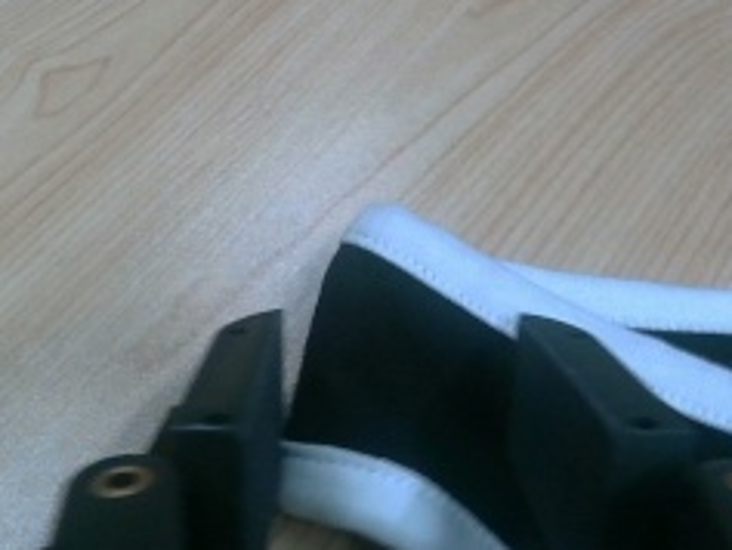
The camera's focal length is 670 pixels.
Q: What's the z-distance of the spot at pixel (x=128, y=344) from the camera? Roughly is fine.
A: ~11 cm
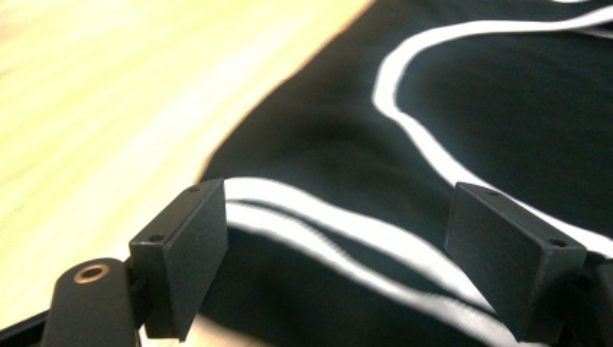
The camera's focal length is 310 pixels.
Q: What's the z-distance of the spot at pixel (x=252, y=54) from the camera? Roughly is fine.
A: ~21 cm
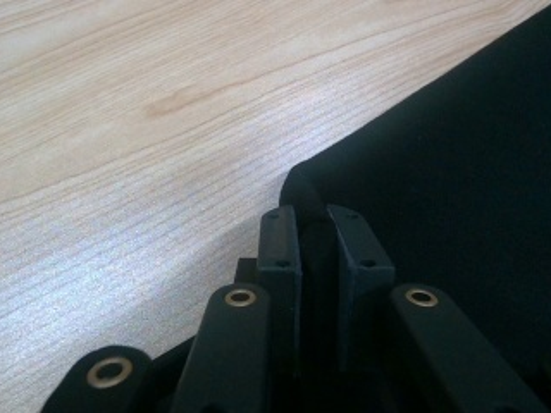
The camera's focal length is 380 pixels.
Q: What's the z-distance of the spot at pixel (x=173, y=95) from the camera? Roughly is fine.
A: ~14 cm
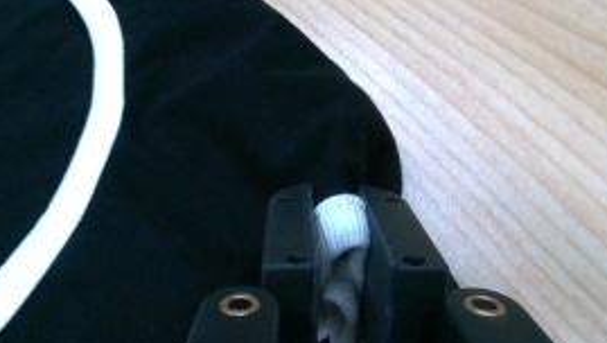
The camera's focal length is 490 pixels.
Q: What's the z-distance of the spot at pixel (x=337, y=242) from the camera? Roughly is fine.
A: ~9 cm
